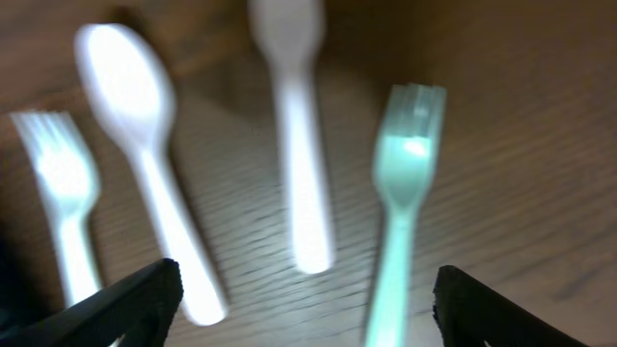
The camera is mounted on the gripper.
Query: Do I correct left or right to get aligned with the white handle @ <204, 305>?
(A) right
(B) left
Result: B
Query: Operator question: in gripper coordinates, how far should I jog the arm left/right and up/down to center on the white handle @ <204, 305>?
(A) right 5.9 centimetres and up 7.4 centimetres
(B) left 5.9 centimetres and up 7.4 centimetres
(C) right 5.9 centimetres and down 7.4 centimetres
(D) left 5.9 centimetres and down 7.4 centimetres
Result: D
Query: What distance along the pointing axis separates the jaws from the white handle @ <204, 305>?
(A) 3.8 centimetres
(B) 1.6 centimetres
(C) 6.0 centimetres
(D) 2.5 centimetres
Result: C
